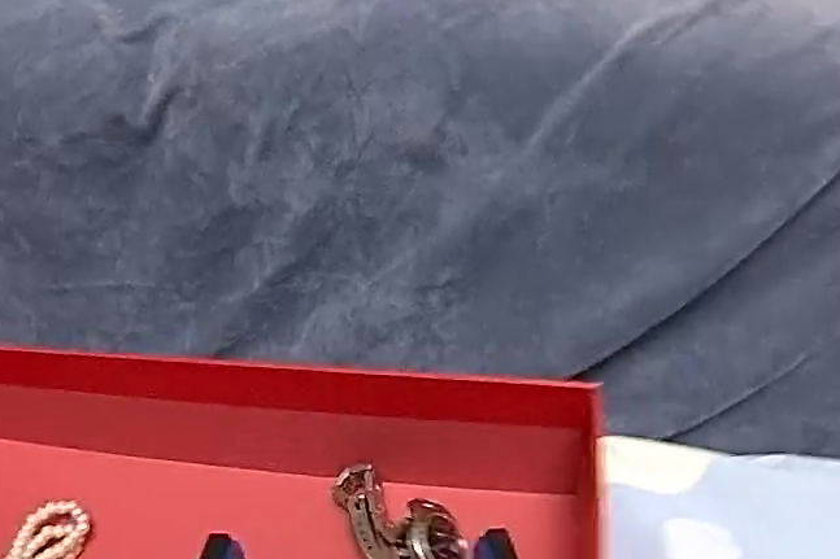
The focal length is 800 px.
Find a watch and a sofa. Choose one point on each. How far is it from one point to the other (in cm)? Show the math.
Watch: pixel (404, 557), depth ≈ 22.8 cm
Sofa: pixel (551, 22), depth ≈ 61.5 cm
Gap in the image plane ≈ 36.3 cm
Depth gap = 61.5 - 22.8 = 38.7 cm
Distance = sqrt(gap in the image plane^2 + depth gap^2) = sqrt(36.3^2 + 38.7^2) = 53.1 cm
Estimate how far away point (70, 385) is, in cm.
26.6
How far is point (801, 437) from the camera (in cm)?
65.6
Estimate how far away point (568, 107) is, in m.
0.62
